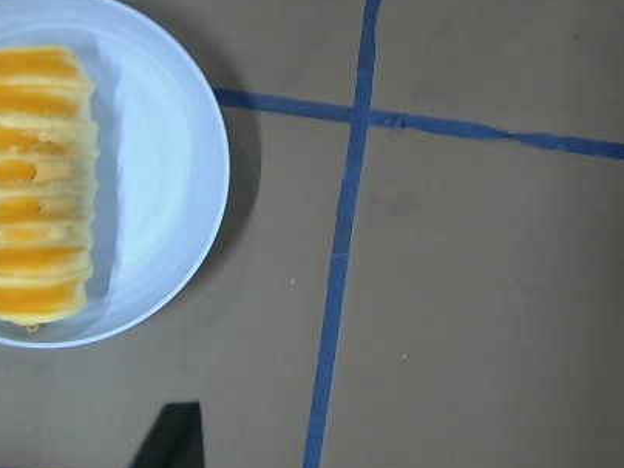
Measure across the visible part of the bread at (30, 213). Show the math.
True span: about 15.0 cm
Opposite edges: (30, 47), (30, 326)
Apparent span = 326 - 47 = 279 px
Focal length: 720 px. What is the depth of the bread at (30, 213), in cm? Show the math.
Depth = focal length * true span / apparent span = 720 * 15.0 / 279 = 38.7 cm
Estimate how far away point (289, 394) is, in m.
0.43
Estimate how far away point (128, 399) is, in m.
0.42
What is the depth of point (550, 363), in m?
0.44
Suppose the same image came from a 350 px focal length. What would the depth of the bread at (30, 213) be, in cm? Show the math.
Depth = focal length * true span / apparent span = 350 * 15.0 / 279 = 18.8 cm
